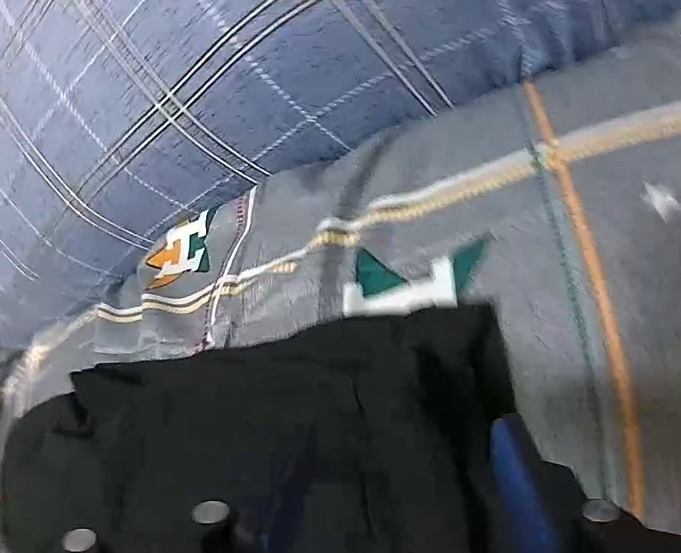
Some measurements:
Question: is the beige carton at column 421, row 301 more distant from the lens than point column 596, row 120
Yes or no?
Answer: No beige carton in view, so I can't say.

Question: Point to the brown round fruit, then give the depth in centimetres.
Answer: This photo doesn't show any brown round fruit.

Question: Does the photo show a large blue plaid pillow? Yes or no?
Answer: yes

